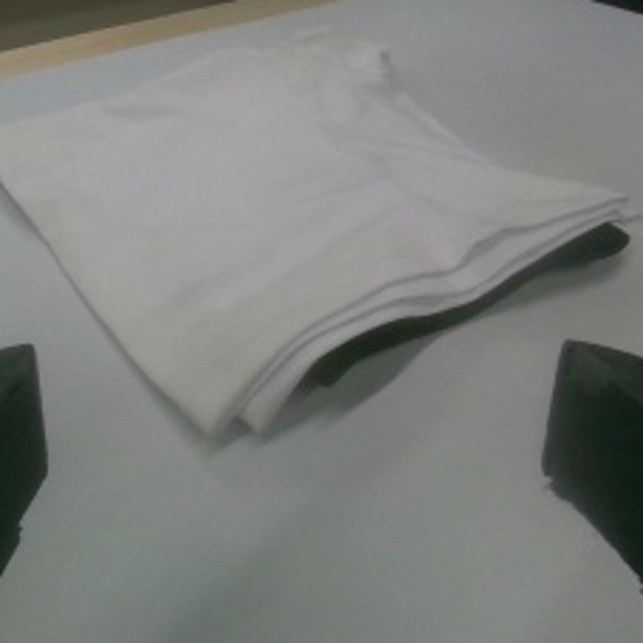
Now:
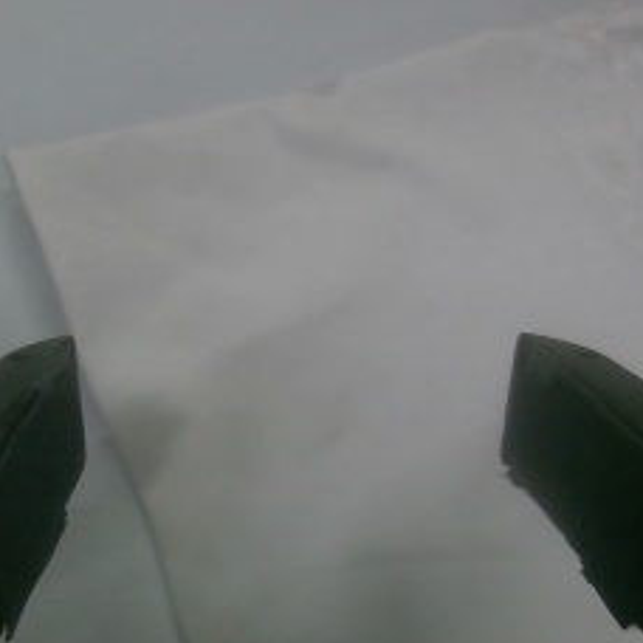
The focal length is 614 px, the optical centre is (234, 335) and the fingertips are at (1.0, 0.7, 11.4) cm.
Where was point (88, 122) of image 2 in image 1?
[11, 121]
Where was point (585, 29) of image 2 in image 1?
[278, 42]
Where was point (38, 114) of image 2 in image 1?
out of view
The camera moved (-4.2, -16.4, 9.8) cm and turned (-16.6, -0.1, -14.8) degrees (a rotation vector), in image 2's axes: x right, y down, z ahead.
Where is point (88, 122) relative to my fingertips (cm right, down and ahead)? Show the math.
In image 1: (11, 121)
Lens distortion: small
Corrected for the turn = (11, 121) rotated by (16.6, 0.1, 14.8) degrees = (71, -170)
Parallax in y = -170 - 122 = -292 px
Pixels from centre = -170 - 335 = -505 px
Depth = (focal length · move down - pixels from centre · move ahead) / parallax = (614 · (-16.4) - (-505) · 9.8) / (-292) = (-10069.6 - (-4949)) / (-292) = -5120.6 / (-292) = 17.5 cm
Right of the camera = (x - centre x) · depth / focal length = (88 - 234) · 17.5 / 614 = -4.2 cm
Down from the camera = (y - centre y) · depth / focal length = (122 - 335) · 17.5 / 614 = -6.1 cm
Offset = (right, down, depth) - fingertips = (-4.2, -6.1, 17.5) - (1.0, 0.7, 11.4) = (-5.2, -6.8, 6.1) cm
If I closed now, would that point be between the fingertips? no
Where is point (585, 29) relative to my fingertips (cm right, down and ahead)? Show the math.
In image 1: (278, 42)
Lens distortion: small
Corrected for the turn = (278, 42) rotated by (16.6, 0.1, 14.8) degrees = (403, -190)
Parallax in y = -190 - 29 = -219 px
Pixels from centre = -190 - 335 = -525 px
Depth = (focal length · move down - pixels from centre · move ahead) / parallax = (614 · (-16.4) - (-525) · 9.8) / (-219) = (-10069.6 - (-5145)) / (-219) = -4924.6 / (-219) = 22.5 cm
Right of the camera ≈ 12.9 cm
Down from the camera ≈ -11.3 cm
Offset = (right, down, depth) - fingertips = (12.9, -11.3, 22.5) - (1.0, 0.7, 11.4) = (11.9, -12.0, 11.1) cm
If I closed now, would that point be between the fingertips? no
